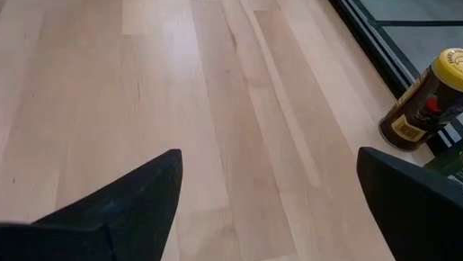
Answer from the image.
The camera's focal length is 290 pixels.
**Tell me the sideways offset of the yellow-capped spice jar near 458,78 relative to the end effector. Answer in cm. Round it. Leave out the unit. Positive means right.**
18

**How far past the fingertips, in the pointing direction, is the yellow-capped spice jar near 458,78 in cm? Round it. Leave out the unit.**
15

